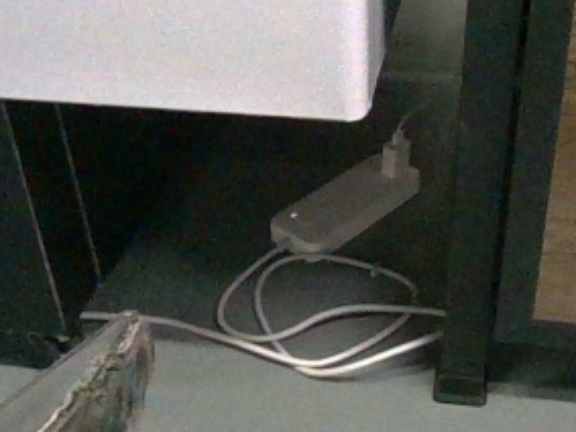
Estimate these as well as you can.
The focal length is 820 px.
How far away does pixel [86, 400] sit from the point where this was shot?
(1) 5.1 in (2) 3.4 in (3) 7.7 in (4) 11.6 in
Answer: 2
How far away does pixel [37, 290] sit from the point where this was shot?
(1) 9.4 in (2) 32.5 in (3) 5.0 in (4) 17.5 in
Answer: 2
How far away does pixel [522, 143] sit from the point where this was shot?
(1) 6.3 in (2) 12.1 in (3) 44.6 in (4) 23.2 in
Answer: 4
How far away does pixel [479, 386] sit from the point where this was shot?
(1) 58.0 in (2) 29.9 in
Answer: 2
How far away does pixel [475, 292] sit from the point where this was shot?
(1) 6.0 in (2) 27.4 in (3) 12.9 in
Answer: 2
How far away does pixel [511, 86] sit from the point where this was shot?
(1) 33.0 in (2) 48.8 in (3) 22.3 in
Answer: 3
